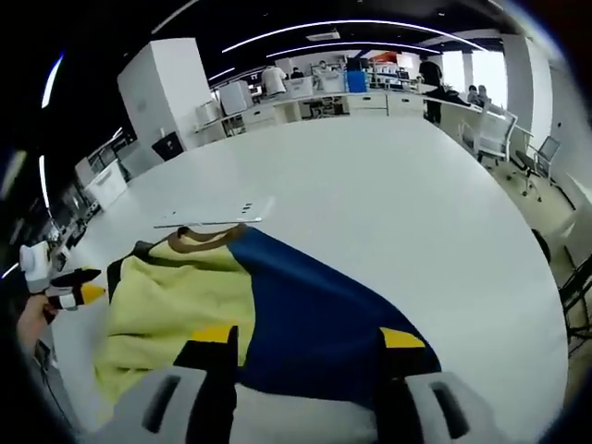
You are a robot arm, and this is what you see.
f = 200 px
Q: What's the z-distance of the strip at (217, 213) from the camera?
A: The strip at (217, 213) lies at roughly 0.321 meters from the camera.
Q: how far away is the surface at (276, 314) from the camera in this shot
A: The surface at (276, 314) sits 0.169 meters from the camera.
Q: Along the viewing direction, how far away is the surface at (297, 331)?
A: The distance from the camera to the surface at (297, 331) is 0.153 meters.
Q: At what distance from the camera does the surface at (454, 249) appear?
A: From the lens, the surface at (454, 249) is about 0.179 meters away.
